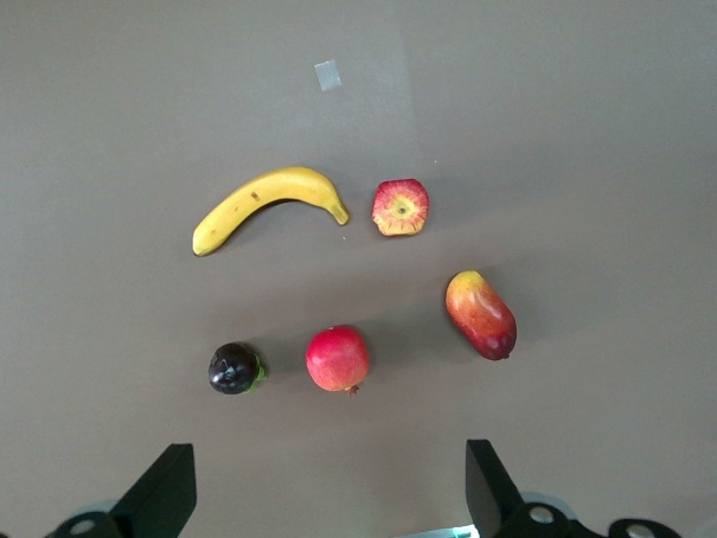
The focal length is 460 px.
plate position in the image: Can't see any plate.
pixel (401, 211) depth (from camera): 0.509m.
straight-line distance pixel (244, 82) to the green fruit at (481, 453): Not found.
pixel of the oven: Not in frame.
